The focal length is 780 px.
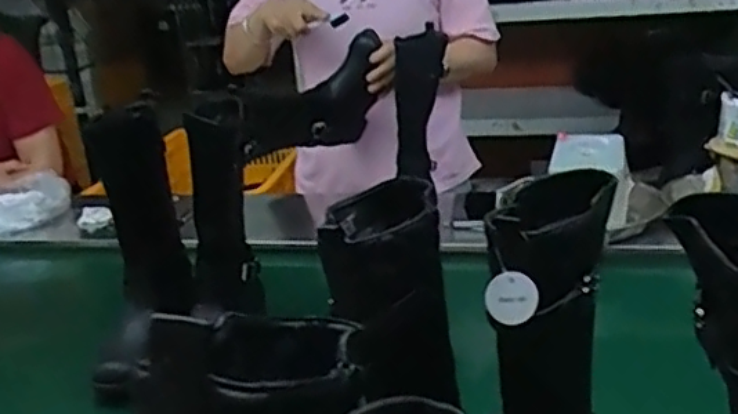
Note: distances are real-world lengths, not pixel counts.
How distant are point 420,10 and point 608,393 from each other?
749 millimetres

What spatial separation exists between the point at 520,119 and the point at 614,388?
1396mm

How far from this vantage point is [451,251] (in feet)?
3.99

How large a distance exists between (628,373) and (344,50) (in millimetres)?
721

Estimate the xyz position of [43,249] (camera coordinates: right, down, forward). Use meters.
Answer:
(-0.569, 0.074, 1.359)

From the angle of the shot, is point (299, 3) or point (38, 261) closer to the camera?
point (38, 261)

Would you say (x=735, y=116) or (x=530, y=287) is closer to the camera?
(x=530, y=287)

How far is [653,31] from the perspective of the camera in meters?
1.95

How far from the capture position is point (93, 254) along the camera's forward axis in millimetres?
1382

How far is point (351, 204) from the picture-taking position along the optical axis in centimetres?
58.7

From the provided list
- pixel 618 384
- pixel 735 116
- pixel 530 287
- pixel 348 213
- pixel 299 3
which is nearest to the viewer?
pixel 530 287

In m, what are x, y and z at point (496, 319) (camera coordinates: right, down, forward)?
(0.078, 0.069, 0.474)

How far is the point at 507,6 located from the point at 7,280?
158.5cm

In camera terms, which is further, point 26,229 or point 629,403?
point 26,229

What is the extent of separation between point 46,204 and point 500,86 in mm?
1574

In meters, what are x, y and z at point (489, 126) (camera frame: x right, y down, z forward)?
(0.383, -0.256, 2.464)

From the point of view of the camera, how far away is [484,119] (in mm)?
2449

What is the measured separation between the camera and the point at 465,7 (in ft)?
4.86

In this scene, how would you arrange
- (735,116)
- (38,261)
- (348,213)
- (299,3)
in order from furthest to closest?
1. (299,3)
2. (38,261)
3. (735,116)
4. (348,213)

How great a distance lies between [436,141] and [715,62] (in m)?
0.57

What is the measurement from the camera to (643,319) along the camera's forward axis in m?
1.22

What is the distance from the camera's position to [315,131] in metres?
1.31

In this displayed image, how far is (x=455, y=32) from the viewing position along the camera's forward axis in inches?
58.68
